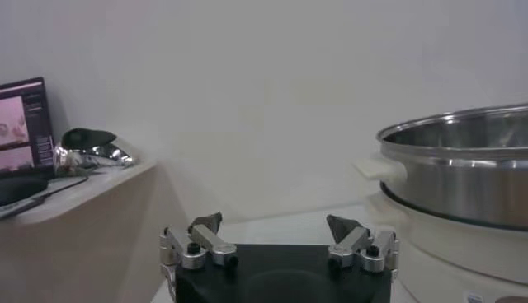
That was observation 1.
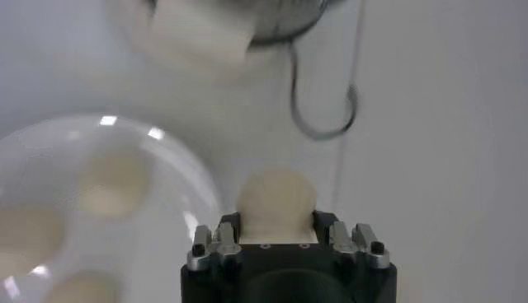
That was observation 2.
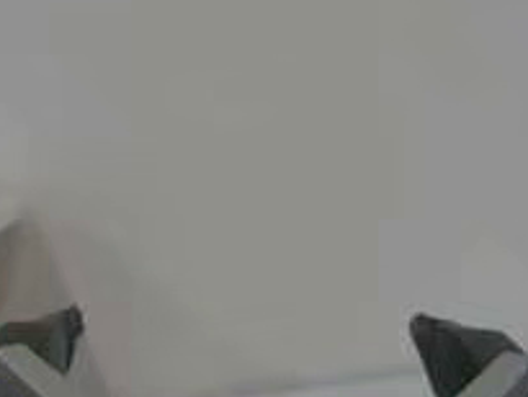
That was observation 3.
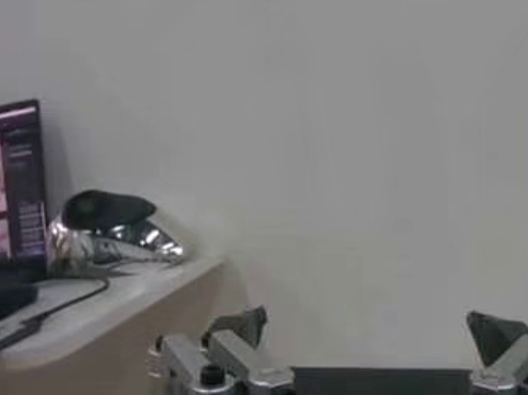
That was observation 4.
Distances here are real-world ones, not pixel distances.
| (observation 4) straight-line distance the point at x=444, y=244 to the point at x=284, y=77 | 0.314 m. |
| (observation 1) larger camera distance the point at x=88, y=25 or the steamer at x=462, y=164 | The point at x=88, y=25. |
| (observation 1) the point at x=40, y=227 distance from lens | 0.804 m. |
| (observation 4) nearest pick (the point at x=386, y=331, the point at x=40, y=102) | The point at x=386, y=331. |
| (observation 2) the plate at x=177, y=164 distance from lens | 0.387 m. |
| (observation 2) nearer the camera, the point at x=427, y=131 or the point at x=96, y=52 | The point at x=96, y=52. |
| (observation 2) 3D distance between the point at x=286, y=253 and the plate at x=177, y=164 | 0.274 m. |
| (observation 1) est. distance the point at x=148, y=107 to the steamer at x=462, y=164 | 0.683 m. |
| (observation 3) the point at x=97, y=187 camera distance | 0.745 m. |
